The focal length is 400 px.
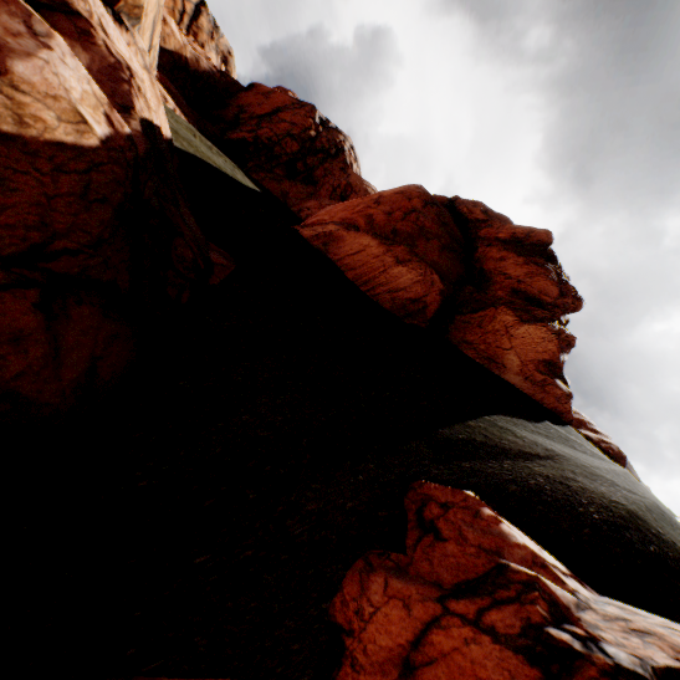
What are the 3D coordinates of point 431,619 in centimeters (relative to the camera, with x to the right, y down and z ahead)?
(94, 282, 418)

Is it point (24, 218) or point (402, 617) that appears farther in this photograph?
point (24, 218)

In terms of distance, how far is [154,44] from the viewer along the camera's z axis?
1638 cm

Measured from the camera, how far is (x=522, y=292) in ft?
52.6

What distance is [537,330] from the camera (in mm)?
13758

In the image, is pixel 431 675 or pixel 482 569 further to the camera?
pixel 482 569

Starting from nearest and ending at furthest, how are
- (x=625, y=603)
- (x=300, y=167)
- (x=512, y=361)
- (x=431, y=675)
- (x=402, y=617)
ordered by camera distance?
(x=431, y=675) → (x=402, y=617) → (x=625, y=603) → (x=512, y=361) → (x=300, y=167)

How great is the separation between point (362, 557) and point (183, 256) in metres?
7.13

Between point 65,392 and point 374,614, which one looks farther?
point 65,392

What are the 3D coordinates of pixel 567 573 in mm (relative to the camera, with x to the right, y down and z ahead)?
(2781, 2831, 5027)

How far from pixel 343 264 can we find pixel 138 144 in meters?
9.54

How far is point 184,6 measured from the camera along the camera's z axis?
48145 millimetres

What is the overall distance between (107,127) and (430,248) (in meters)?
13.1

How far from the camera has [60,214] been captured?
591cm

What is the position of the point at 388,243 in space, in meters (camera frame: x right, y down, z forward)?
(1.99, -4.01, 16.06)

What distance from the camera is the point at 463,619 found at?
412 centimetres

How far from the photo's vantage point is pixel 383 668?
3966 millimetres

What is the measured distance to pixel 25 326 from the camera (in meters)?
5.22

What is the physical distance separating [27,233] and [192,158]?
43.0ft

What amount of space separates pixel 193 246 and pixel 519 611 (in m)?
9.21

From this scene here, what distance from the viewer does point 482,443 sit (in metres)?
8.03

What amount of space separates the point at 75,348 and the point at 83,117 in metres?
3.69

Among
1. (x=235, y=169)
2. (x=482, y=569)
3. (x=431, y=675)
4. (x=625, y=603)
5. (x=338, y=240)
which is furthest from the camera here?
(x=235, y=169)
